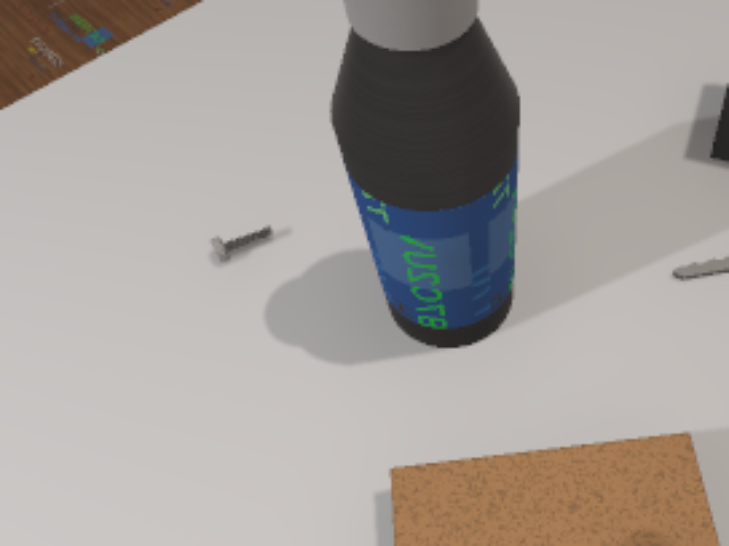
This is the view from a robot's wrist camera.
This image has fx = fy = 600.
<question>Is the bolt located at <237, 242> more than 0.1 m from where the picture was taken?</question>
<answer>Yes</answer>
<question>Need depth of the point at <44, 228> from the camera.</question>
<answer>0.302 m, roughly.</answer>
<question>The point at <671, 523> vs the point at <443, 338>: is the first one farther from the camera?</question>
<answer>No</answer>
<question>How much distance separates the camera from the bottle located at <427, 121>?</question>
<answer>Its depth is about 0.154 m.</answer>
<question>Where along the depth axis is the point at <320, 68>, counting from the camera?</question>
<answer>The point at <320, 68> sits about 0.335 m away.</answer>
